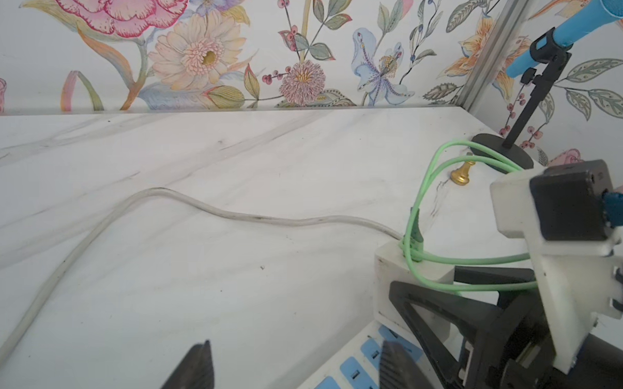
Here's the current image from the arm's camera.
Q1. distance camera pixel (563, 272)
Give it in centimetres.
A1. That's 17.2 centimetres.

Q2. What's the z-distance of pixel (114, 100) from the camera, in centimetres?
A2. Maybe 47.5 centimetres.

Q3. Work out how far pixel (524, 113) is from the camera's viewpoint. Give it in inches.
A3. 24.3 inches or so.

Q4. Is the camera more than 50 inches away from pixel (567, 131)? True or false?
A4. False

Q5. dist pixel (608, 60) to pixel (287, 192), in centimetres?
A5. My estimate is 65.5 centimetres.

